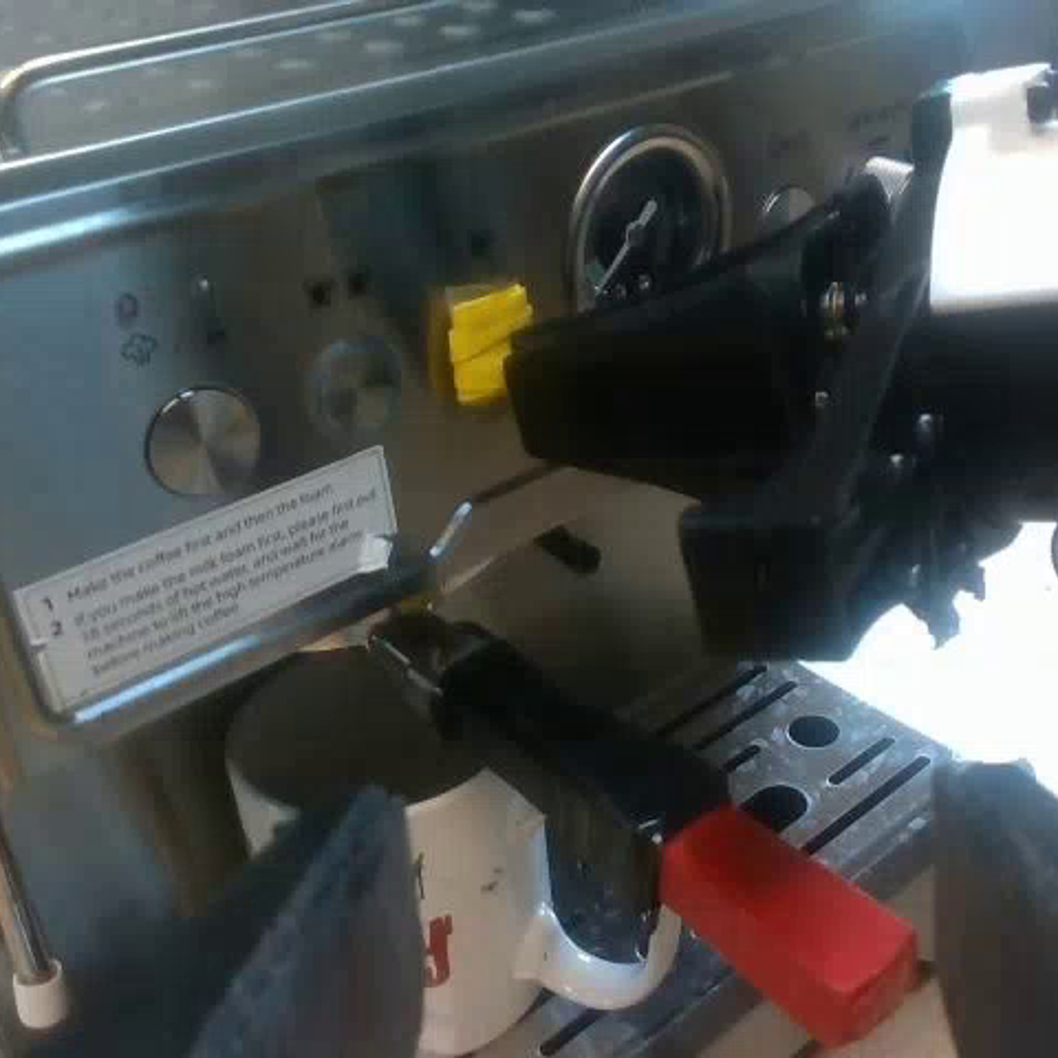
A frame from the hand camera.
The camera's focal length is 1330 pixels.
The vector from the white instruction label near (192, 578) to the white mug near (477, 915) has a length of 14.9 centimetres.
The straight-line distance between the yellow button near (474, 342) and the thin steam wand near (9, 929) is 21.1 centimetres.
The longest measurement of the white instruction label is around 7.0 centimetres.
